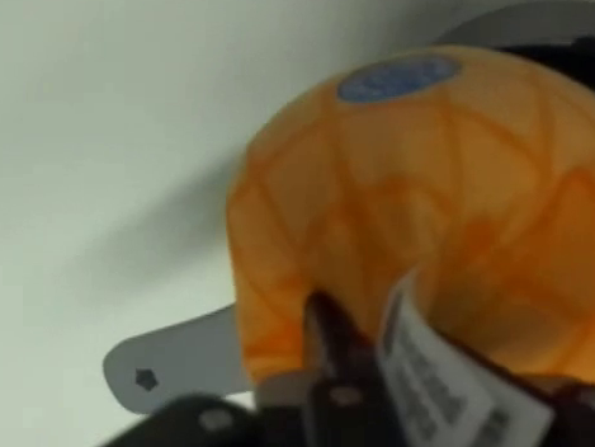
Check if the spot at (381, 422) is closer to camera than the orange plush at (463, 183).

Yes.

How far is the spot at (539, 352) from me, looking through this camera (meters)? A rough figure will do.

The spot at (539, 352) sits about 0.16 meters away.

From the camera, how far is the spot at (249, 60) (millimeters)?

Approximately 307 millimeters.

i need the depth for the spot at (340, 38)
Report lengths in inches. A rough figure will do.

Approximately 12 inches.

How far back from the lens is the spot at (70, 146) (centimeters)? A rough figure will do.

I'd estimate 33 centimeters.

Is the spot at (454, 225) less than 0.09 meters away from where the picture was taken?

No.

